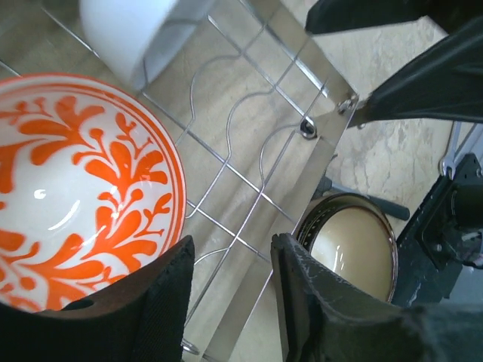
Left or right: which way must the jaws travel to line up with the orange-patterned bowl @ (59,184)?
left
What's the forward offset of the orange-patterned bowl from the fingertips along the tool axis, in inches? Just the number.
1.5
